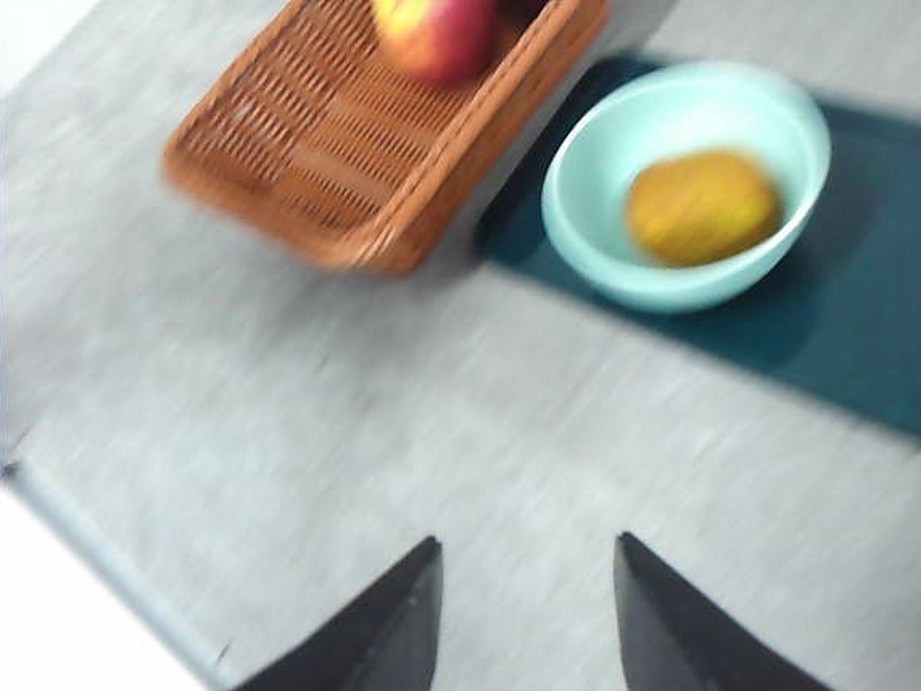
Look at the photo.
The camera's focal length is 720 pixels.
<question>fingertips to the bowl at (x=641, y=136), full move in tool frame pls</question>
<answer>Right by 5.9 centimetres, up by 5.6 centimetres, forward by 28.5 centimetres.</answer>
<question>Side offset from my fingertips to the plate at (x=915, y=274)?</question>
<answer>Right by 17.5 centimetres.</answer>
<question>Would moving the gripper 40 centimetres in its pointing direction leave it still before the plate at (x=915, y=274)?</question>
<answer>No.</answer>
